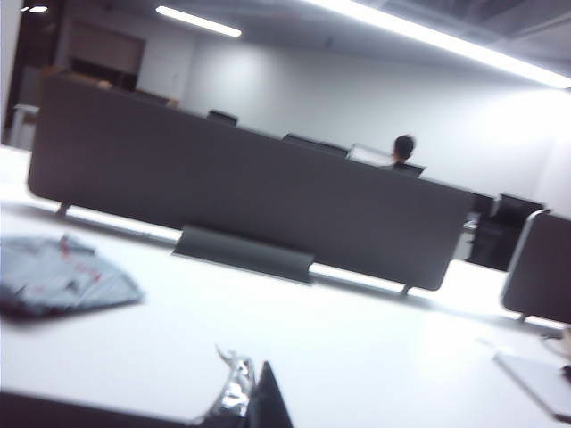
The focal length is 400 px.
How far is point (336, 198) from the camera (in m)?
1.147
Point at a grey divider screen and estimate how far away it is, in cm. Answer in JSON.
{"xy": [240, 192], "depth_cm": 109.8}
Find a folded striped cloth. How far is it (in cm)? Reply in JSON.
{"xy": [62, 275], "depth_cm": 69.1}
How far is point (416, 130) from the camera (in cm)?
516.7
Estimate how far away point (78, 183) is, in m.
1.053
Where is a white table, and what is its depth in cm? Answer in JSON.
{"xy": [357, 349], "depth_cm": 80.5}
